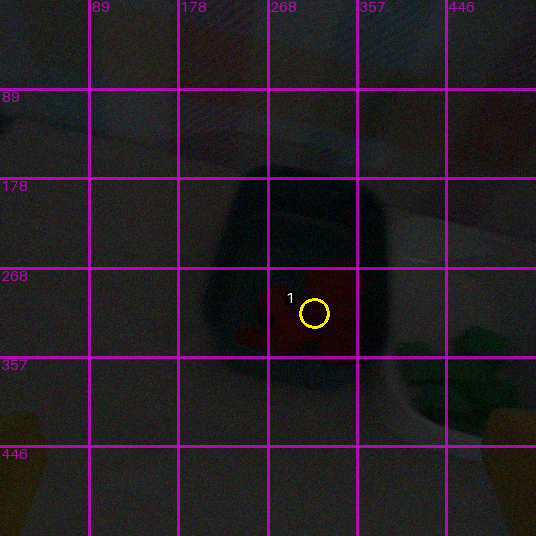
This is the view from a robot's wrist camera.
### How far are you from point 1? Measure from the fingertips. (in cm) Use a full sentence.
The separation between the fingertips and point 1 measures 33.0 cm.

